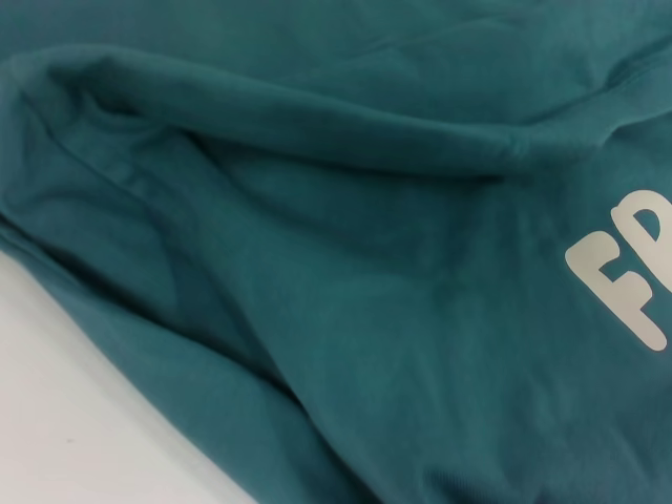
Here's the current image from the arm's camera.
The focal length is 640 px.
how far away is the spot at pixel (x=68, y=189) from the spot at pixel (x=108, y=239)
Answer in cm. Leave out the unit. 2.3
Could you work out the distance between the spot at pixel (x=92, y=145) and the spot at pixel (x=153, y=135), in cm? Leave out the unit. 2.2
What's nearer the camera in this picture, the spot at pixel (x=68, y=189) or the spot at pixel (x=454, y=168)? spot at pixel (x=68, y=189)
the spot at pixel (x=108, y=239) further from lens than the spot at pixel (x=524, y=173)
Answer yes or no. no
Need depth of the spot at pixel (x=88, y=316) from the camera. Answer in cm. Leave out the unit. 20.2
